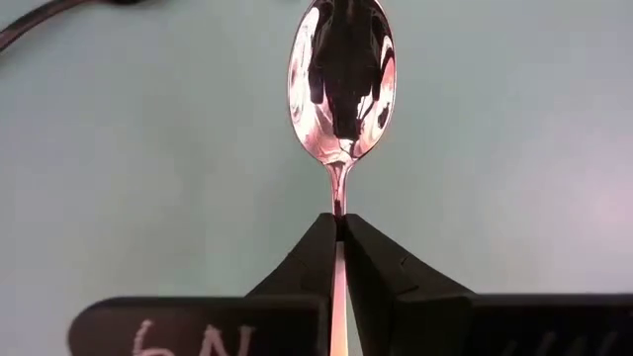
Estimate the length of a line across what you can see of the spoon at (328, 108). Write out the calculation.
Physical size ≈ 3.4 cm
Endpoints: (290, 108), (392, 108)
Apparent size = 392 - 290 = 102 px
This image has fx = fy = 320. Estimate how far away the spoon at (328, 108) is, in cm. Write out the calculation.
Distance from the camera = focal length * physical size / apparent size = 320 * 3.4 / 102 = 10.7 cm
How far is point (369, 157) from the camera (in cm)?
15.0
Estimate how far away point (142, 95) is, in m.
0.138
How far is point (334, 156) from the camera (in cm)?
10.6
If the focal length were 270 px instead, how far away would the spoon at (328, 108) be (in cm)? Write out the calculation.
Distance from the camera = focal length * physical size / apparent size = 270 * 3.4 / 102 = 9.0 cm
